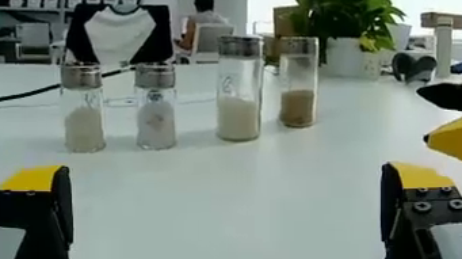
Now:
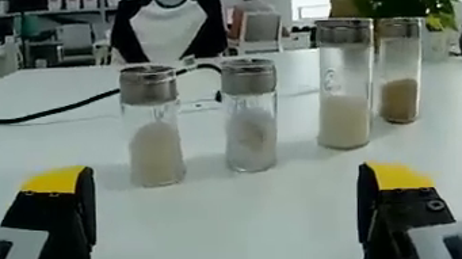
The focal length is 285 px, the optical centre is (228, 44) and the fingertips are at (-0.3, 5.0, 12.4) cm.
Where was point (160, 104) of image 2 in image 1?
[88, 90]
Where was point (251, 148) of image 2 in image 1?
[154, 129]
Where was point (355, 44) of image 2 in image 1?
[246, 57]
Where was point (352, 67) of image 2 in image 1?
[245, 75]
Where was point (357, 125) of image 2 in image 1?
[247, 122]
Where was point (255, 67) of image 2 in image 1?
[161, 68]
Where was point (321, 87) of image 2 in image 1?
[218, 90]
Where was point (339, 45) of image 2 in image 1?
[232, 57]
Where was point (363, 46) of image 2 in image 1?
[254, 59]
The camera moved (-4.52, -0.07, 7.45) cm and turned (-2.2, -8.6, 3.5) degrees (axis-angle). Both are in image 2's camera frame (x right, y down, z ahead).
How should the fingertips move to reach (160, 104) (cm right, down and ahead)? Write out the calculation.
In image 1: (88, 90)
Lens distortion: too large to triangulate
Depth by eye ≈ 19.1 cm
Right of the camera ≈ -4.7 cm
Down from the camera ≈ 4.2 cm
Offset = (right, down, depth) − fingertips = (-4.7, 4.2, 19.1) − (-0.3, 5.0, 12.4) = (-4.4, -0.8, 6.7) cm
Would closing now pinch that exact spot? no
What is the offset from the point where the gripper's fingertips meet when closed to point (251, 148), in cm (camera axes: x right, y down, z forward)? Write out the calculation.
In image 1: (154, 129)
Lens distortion: too large to triangulate
Depth by eye ≈ 21.2 cm
Right of the camera ≈ 1.8 cm
Down from the camera ≈ 8.1 cm
Offset = (right, down, depth) − fingertips = (1.8, 8.1, 21.2) − (-0.3, 5.0, 12.4) = (2.1, 3.1, 8.8) cm
Would closing now pinch that exact spot? no
